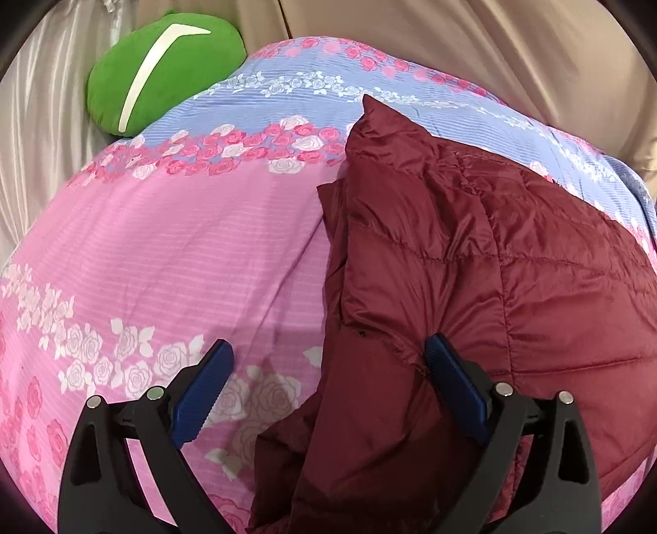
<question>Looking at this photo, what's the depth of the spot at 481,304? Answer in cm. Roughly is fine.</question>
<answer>11</answer>
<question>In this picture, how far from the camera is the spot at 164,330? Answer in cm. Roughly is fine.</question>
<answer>12</answer>
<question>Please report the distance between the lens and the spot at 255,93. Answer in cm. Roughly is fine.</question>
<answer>34</answer>
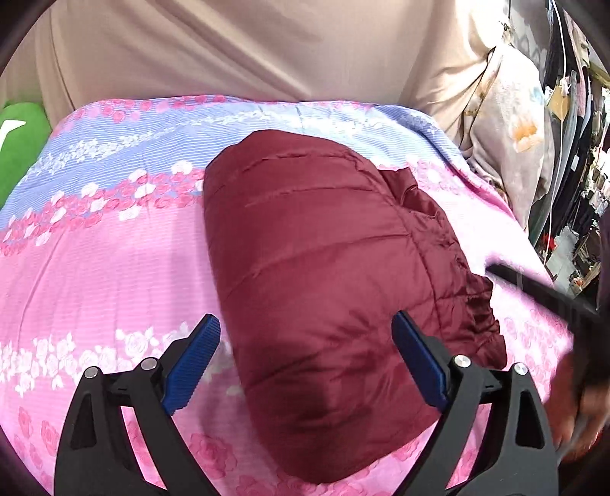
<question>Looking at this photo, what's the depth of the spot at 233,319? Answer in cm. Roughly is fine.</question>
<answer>15</answer>
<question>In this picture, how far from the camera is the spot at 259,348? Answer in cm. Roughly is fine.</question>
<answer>12</answer>
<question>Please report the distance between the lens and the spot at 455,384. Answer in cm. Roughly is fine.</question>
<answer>6</answer>
